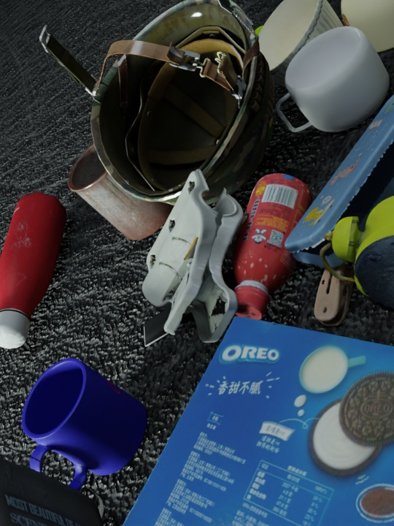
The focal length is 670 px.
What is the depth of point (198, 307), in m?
0.672
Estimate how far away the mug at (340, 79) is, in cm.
69.9
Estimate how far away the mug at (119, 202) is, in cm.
82.7
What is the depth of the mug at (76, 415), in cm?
61.3
